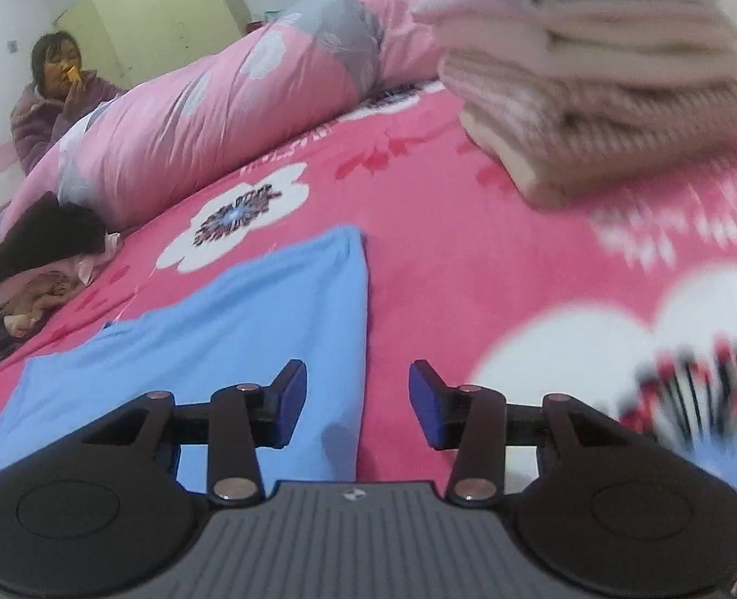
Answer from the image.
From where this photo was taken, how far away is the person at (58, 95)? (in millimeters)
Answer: about 889 millimeters
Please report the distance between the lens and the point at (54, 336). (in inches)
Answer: about 18.2 inches
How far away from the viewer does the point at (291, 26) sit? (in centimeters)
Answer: about 63.2 centimeters
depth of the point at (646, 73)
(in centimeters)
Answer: about 16.3 centimeters
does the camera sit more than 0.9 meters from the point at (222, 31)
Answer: yep
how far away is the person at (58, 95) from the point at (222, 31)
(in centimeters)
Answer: about 141.0 centimeters
